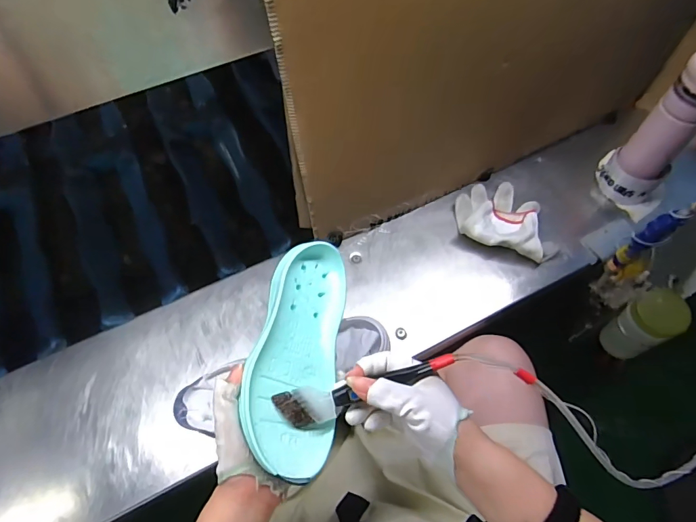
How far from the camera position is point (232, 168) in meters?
0.788

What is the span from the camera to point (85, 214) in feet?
2.396

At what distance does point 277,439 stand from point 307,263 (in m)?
0.174

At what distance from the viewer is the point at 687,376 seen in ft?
2.841

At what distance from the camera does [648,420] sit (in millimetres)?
1016

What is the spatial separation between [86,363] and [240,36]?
18.30 inches

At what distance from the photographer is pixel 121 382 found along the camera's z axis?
53.9 centimetres

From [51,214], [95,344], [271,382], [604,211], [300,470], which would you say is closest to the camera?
[300,470]

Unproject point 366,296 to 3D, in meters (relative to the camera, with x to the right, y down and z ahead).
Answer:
(0.027, 0.054, 0.605)

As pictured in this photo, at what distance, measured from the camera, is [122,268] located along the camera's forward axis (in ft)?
2.380

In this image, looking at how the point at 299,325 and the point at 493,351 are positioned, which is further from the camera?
the point at 493,351

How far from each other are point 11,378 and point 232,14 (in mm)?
543

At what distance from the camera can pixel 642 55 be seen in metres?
0.673

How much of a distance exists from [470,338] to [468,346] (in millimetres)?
19

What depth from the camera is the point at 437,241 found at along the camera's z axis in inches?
25.69

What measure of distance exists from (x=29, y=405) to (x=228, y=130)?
564 mm

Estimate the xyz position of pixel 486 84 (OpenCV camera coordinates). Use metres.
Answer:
(0.175, -0.222, 0.531)

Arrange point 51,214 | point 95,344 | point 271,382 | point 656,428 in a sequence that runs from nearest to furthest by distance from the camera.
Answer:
point 271,382
point 95,344
point 51,214
point 656,428

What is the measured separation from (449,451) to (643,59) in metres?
0.712

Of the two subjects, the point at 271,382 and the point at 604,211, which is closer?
the point at 271,382

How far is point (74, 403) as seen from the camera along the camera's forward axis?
1.732 ft

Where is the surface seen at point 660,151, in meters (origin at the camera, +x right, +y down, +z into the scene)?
(0.444, -0.154, 0.597)
